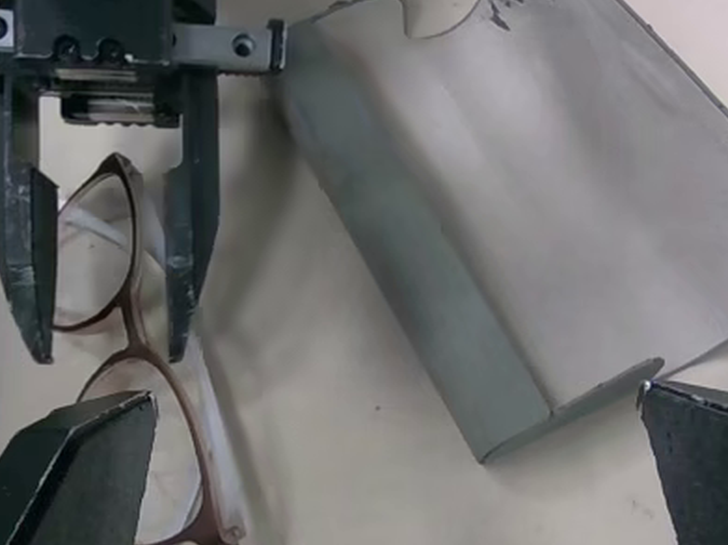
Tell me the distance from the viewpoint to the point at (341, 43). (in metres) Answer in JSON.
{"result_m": 0.261}

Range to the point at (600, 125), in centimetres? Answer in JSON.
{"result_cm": 24.4}

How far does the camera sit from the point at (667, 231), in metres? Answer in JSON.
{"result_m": 0.232}

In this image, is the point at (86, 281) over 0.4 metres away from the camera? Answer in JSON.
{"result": false}

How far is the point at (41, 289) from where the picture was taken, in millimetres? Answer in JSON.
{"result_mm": 192}

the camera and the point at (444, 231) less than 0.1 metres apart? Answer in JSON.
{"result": false}

